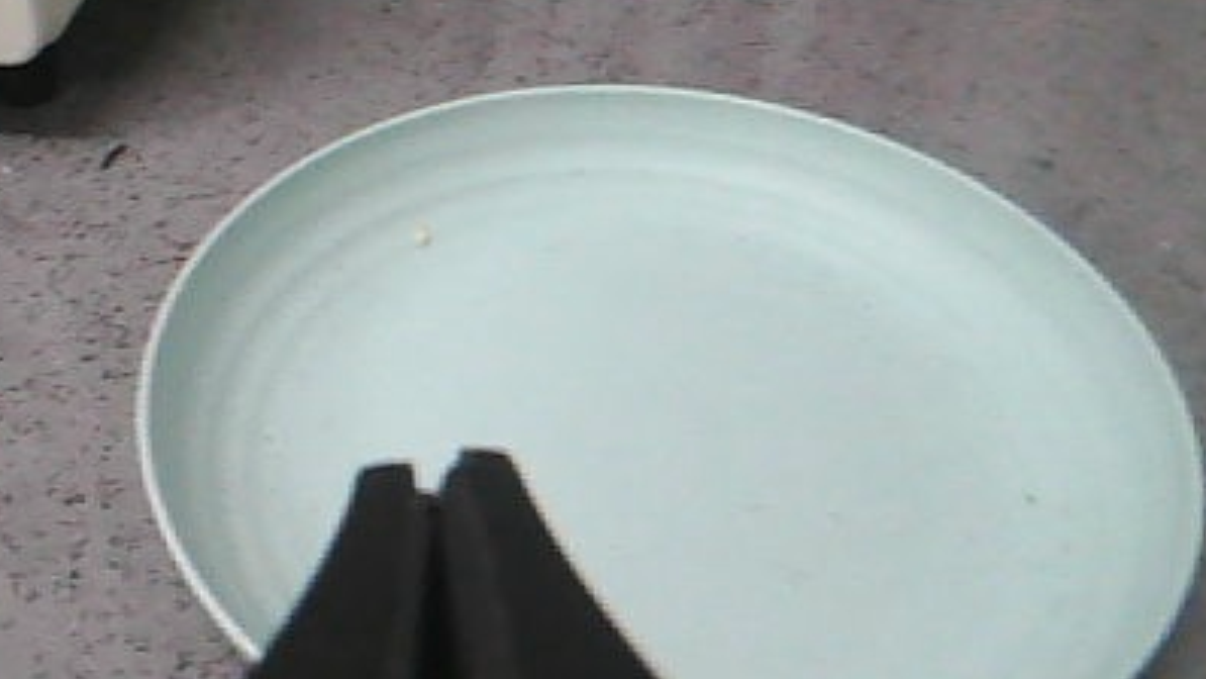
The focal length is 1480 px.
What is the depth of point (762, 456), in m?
0.301
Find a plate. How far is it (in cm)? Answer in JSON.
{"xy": [846, 438], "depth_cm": 30.5}
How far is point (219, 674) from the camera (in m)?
0.263
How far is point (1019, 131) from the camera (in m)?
0.405
